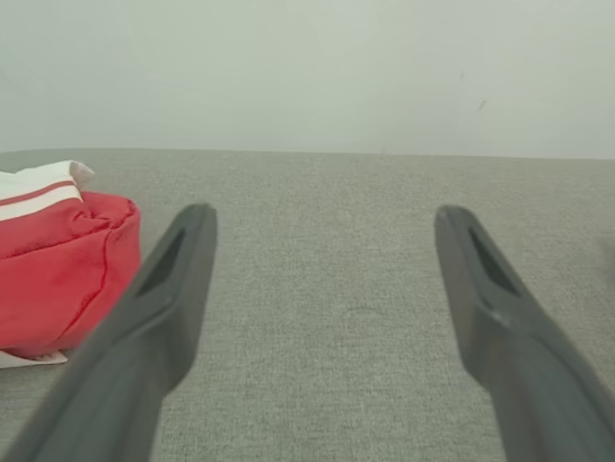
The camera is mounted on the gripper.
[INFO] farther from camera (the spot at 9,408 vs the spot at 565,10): the spot at 565,10
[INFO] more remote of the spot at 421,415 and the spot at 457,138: the spot at 457,138
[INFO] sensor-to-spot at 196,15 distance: 60.8 centimeters
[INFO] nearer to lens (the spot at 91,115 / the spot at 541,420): the spot at 541,420
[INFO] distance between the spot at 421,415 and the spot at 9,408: 18.6 centimeters
